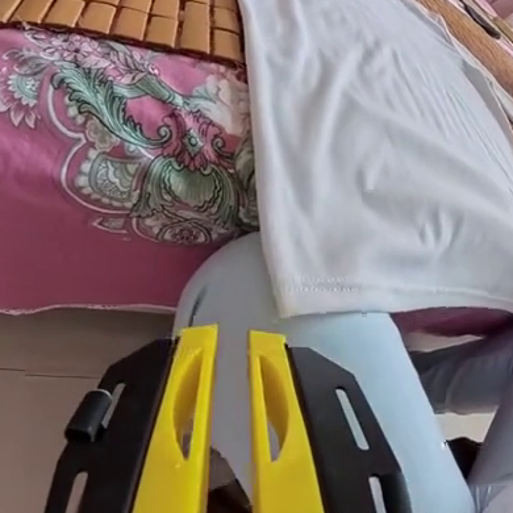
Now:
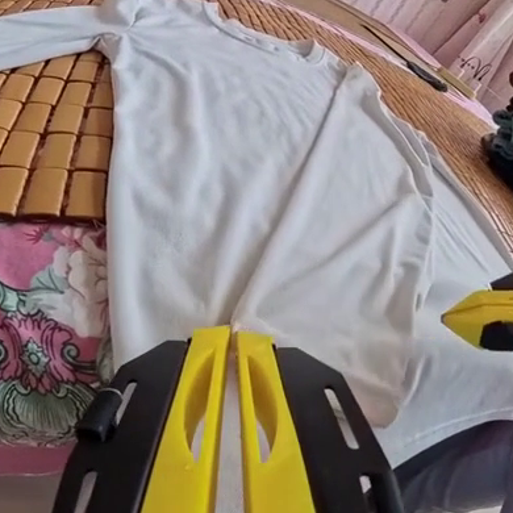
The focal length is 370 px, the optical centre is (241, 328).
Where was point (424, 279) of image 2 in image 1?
[469, 171]
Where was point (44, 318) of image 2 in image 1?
[202, 116]
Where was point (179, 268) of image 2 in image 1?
[294, 106]
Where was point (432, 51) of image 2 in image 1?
[490, 0]
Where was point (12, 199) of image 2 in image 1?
[170, 37]
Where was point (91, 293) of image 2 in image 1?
[235, 107]
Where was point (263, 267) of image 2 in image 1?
[350, 121]
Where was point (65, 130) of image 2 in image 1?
[199, 1]
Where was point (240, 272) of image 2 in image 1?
[335, 119]
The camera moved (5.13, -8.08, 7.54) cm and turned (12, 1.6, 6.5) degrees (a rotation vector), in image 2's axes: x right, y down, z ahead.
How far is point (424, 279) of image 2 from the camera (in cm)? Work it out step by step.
Match in image 1: (469, 171)
Lens distortion: too large to triangulate
Depth: about 28.8 cm
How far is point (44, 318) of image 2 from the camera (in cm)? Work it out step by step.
Match in image 1: (202, 116)
Lens distortion: too large to triangulate
Depth: about 16.5 cm
